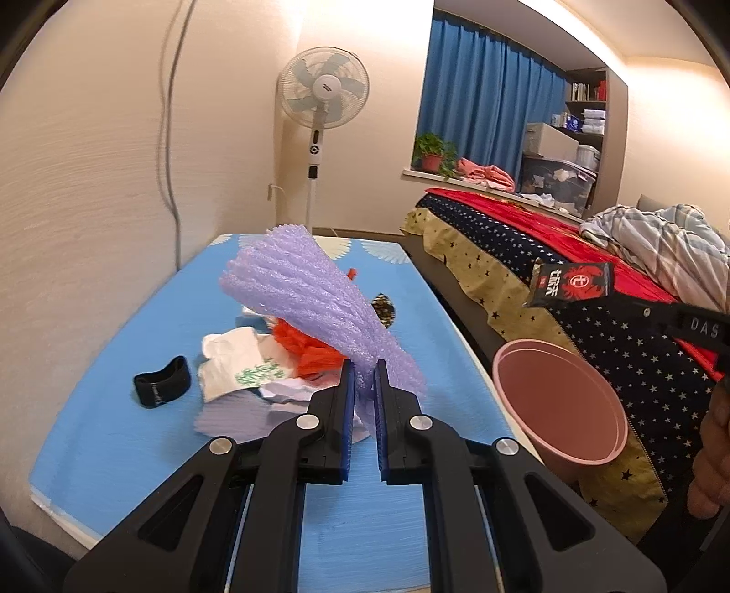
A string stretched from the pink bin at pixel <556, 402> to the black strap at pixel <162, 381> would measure 57cm.
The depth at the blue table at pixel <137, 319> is 28cm.
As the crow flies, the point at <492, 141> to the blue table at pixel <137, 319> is 269cm.
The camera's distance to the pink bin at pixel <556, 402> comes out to 39cm.
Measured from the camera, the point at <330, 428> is 8cm away.
